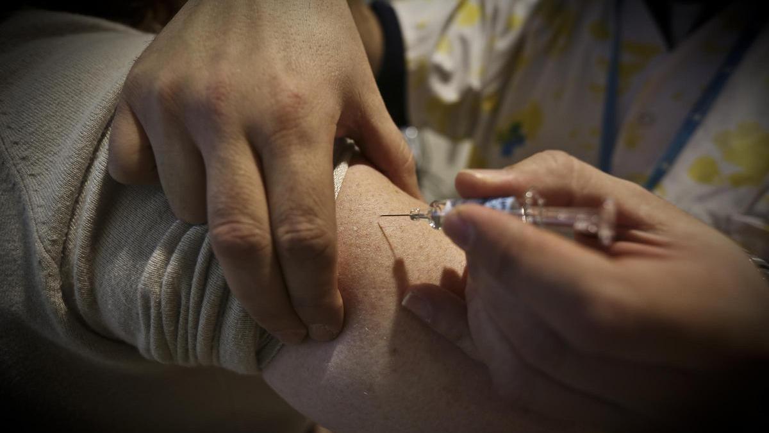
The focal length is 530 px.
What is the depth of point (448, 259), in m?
0.310
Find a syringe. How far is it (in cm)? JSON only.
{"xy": [532, 215], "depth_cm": 24.4}
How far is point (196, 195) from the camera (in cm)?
26.9
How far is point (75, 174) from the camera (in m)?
0.295
